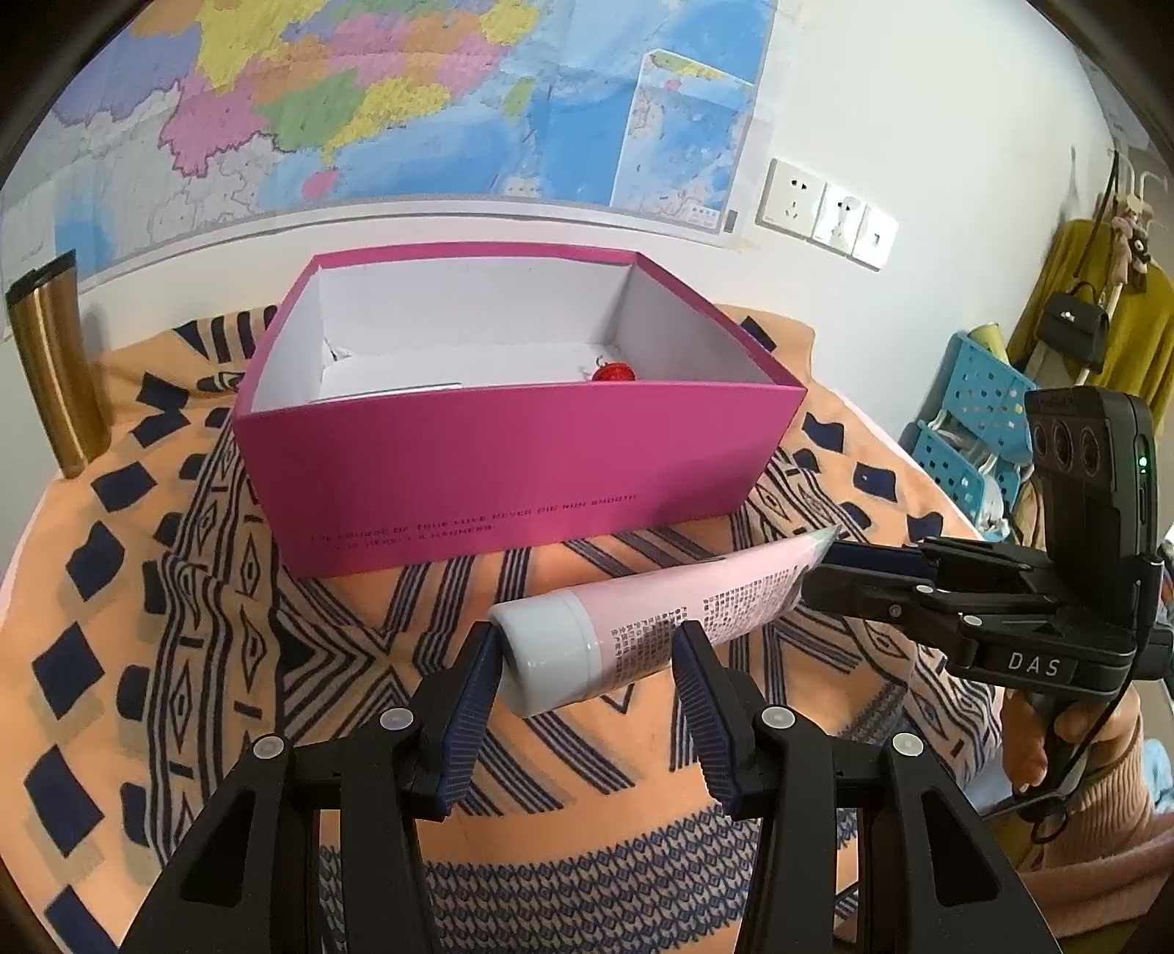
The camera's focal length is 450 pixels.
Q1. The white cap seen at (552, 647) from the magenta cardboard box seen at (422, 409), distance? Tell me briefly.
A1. Looks like 10.7 cm.

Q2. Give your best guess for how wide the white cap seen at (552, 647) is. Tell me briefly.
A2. It's about 2.4 cm across.

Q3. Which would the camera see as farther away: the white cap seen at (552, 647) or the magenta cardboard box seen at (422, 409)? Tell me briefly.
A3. It's the magenta cardboard box.

